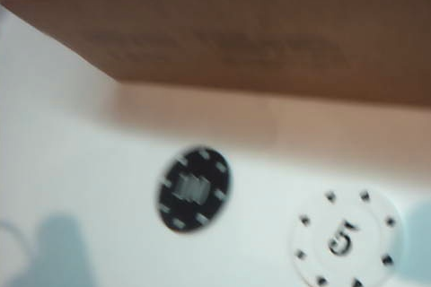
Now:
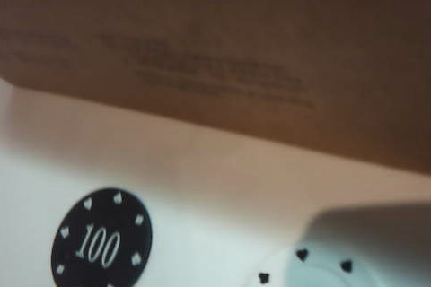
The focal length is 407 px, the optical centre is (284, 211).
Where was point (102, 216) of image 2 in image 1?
[194, 168]
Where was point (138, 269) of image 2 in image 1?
[223, 202]
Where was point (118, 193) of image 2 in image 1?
[205, 149]
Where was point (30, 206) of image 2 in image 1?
[139, 166]
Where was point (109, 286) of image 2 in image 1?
[203, 217]
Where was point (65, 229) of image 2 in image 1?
[168, 181]
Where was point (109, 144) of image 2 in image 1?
[195, 114]
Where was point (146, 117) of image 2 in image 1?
[223, 90]
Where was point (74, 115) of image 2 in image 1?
[168, 95]
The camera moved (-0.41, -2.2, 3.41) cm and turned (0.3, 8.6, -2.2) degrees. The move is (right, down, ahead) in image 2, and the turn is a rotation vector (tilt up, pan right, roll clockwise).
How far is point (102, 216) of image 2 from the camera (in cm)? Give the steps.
Same point in image 1: (194, 168)
Lens distortion: small
With the camera's turn undone = (194, 168) rotated by (-0.3, -8.6, 2.2) degrees = (129, 163)
Shift in y = 163 - 216 = -53 px
Pixels from centre = 163 - 211 = -48 px
Depth = (focal length × move down - pixels from centre × move ahead) / shift = (407 × (-2.2) - (-48) × 3.41) / (-53) = (-895.4 - (-163.68)) / (-53) = -731.72 / (-53) = 13.8 cm
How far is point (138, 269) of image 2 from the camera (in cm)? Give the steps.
Same point in image 1: (223, 202)
Lens distortion: small
With the camera's turn undone = (223, 202) rotated by (-0.3, -8.6, 2.2) degrees = (159, 200)
Shift in y = 200 - 269 = -69 px
Pixels from centre = 200 - 211 = -11 px
Depth = (focal length × move down - pixels from centre × move ahead) / shift = (407 × (-2.2) - (-11) × 3.41) / (-69) = (-895.4 - (-37.51)) / (-69) = -857.89 / (-69) = 12.4 cm
